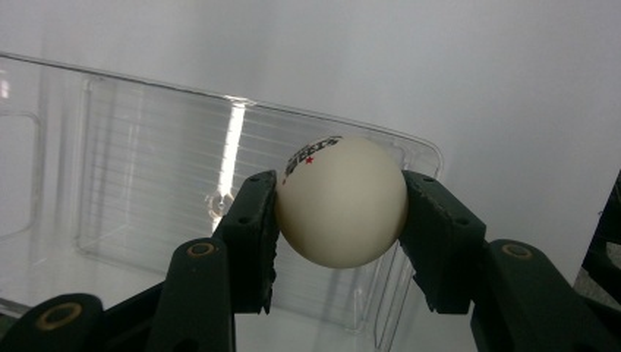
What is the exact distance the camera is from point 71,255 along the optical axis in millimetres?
276

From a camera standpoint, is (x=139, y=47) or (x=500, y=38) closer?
(x=500, y=38)

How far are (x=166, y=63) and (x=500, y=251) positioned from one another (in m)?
0.24

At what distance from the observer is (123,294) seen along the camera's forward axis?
0.27 m

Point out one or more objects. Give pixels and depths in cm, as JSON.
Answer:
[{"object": "white ping-pong ball", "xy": [341, 201], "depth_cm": 8.2}]

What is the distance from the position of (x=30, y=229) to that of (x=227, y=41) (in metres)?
0.24

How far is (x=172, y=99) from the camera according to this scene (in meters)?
0.24

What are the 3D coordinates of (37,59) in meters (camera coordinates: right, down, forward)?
(-0.216, -0.092, 0.250)

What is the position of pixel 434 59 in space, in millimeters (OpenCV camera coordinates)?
(82, -76, 208)

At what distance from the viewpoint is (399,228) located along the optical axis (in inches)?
3.51

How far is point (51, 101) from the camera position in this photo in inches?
10.00

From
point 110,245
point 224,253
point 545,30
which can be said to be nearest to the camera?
point 224,253

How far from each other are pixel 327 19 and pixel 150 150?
0.17 m

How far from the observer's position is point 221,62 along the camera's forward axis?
0.749 feet

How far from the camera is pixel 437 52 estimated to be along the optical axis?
0.21 m

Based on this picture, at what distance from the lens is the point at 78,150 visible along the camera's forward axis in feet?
0.84

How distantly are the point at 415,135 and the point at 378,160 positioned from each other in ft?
0.46
